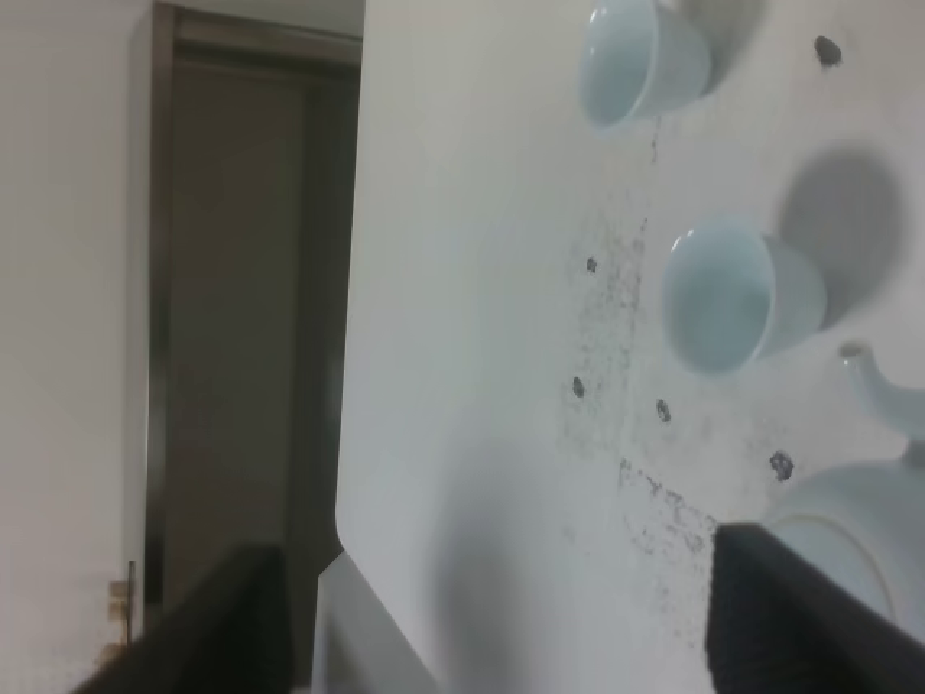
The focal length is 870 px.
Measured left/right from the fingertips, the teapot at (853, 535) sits 8.6 cm to the right.
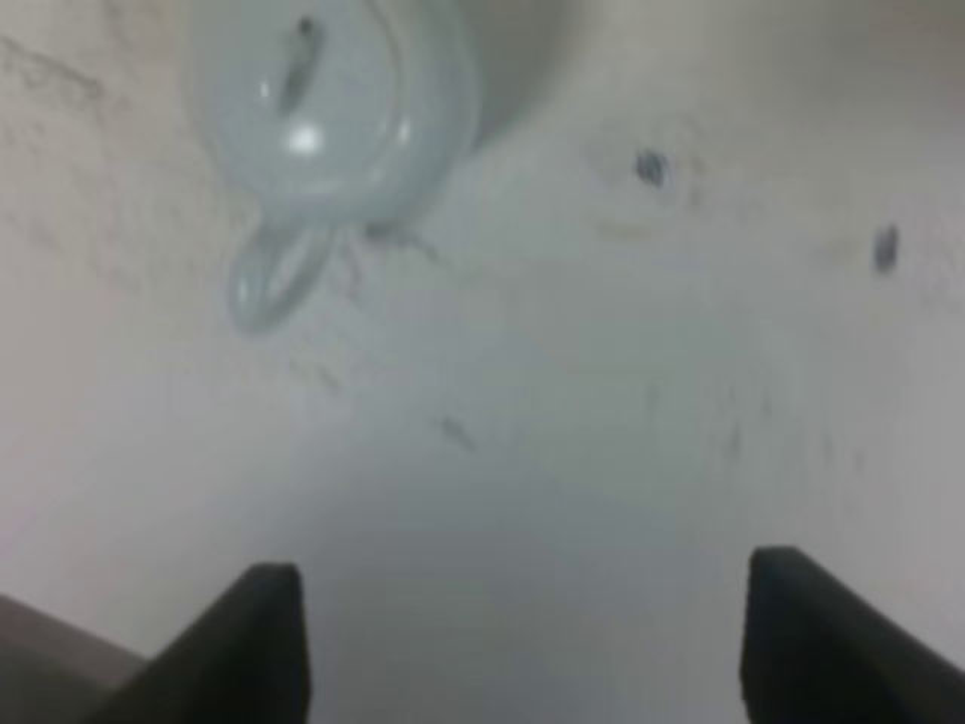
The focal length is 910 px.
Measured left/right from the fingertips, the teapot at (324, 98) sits 3.8 cm to the left.
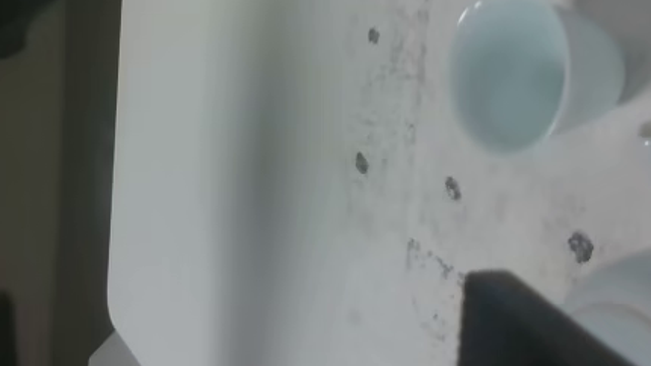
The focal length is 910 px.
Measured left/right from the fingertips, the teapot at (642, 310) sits 9.6 cm to the right.
